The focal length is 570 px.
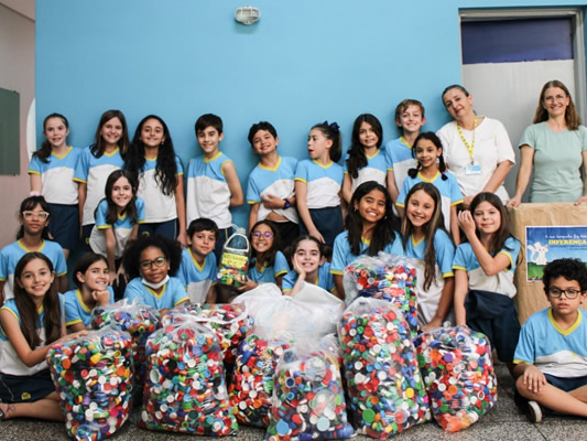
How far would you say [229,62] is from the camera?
13.0ft

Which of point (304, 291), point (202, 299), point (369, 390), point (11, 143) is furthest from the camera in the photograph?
point (11, 143)

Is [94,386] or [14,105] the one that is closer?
[94,386]

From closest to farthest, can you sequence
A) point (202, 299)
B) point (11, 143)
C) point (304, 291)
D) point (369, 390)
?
point (369, 390) < point (304, 291) < point (202, 299) < point (11, 143)

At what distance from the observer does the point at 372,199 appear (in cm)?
315

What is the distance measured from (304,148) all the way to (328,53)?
0.68 meters

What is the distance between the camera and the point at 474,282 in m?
2.97

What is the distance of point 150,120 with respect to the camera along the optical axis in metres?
3.75

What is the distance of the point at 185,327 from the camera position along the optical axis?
233 cm

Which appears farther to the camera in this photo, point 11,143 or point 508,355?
point 11,143

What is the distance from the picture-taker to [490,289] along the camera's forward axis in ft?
9.63

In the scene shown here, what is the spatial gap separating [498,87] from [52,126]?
3.07m

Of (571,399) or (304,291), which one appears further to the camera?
(304,291)

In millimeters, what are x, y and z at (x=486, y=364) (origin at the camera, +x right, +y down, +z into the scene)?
(809, 603, 2380)

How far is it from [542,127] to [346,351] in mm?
2198

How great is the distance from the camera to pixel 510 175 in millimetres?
4049

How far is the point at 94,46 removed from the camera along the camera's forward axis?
397cm

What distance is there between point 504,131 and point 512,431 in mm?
2006

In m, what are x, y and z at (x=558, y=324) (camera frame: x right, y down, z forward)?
(1.14, 0.45, 2.43)

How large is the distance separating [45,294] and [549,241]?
2619 millimetres

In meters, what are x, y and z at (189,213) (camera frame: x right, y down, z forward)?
(-0.69, -0.05, 3.80)

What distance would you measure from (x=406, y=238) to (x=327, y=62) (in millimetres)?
1501

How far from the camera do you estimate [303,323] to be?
8.66 feet
